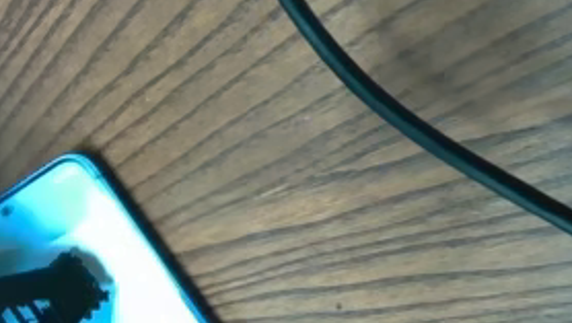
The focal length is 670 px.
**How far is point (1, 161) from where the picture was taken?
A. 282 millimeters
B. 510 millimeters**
A.

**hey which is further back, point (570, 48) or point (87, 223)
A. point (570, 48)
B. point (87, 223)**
B.

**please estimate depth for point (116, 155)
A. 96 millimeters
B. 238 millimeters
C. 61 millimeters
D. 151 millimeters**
B.

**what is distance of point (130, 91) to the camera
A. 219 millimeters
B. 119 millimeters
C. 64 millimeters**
A.

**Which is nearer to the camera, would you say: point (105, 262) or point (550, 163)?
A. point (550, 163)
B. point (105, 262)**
A.

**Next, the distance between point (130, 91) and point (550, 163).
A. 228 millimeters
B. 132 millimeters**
B.

